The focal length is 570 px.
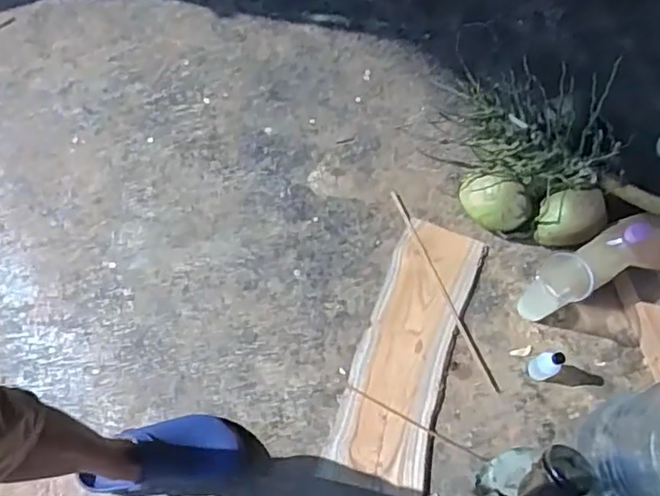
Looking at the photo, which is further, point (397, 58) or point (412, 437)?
point (397, 58)

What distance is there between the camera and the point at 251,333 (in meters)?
1.066

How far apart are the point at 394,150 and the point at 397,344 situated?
1.355 feet

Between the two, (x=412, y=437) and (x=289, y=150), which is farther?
(x=289, y=150)

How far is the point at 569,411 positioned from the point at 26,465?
86.5cm

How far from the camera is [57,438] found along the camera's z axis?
2.410ft

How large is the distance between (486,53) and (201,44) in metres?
0.632

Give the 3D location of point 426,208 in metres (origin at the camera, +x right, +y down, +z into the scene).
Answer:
(0.200, -0.081, 1.178)

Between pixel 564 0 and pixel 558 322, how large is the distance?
847 millimetres

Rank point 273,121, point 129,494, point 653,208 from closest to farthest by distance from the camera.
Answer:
point 129,494, point 653,208, point 273,121

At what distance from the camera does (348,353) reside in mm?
1054

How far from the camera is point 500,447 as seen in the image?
987 mm

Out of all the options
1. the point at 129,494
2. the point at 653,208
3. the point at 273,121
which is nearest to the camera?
the point at 129,494

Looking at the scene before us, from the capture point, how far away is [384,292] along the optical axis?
1.095 m

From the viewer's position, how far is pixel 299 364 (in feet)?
3.436

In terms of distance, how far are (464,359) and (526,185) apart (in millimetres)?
354

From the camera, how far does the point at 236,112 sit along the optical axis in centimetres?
124.5

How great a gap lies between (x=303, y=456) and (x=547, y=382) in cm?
46.6

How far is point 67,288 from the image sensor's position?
1098 millimetres

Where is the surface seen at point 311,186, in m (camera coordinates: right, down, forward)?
(-0.036, -0.125, 1.185)

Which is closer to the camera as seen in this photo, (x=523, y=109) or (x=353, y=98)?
(x=523, y=109)

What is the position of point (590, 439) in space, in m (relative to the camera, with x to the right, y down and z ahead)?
(0.441, 0.324, 0.942)

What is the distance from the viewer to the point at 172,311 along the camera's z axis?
3.511 feet
